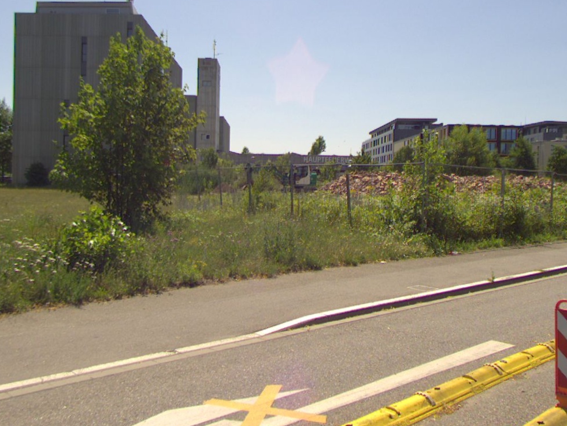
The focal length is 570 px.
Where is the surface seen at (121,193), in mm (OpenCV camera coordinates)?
(-4310, -512, 14934)

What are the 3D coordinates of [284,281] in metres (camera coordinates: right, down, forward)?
(-0.01, 0.97, 8.62)

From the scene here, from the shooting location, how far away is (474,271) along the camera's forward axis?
10278 millimetres

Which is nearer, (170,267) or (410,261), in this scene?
(170,267)

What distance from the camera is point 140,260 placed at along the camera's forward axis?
25.4 feet

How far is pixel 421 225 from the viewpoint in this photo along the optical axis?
44.2ft

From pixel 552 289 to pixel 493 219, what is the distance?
22.5 feet

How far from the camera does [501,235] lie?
14.9m

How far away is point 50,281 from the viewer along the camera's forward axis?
7068 mm

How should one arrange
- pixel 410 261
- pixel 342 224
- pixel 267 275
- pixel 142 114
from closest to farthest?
pixel 267 275, pixel 410 261, pixel 142 114, pixel 342 224

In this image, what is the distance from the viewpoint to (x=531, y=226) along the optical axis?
17.1 meters

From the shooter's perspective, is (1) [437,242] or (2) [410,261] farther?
(1) [437,242]

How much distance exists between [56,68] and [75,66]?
2761mm

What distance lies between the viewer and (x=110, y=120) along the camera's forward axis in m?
14.5

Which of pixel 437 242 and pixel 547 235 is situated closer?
pixel 437 242

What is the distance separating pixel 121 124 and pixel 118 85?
99 cm

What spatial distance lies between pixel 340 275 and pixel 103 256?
12.4 feet

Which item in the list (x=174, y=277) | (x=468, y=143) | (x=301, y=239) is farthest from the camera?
(x=468, y=143)

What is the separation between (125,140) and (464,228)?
374 inches

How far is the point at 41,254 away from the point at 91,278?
2.63 ft

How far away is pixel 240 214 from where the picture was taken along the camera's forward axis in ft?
64.9

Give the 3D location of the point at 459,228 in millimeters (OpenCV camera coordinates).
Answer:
(4387, 355, 14644)

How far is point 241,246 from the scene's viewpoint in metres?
10.2
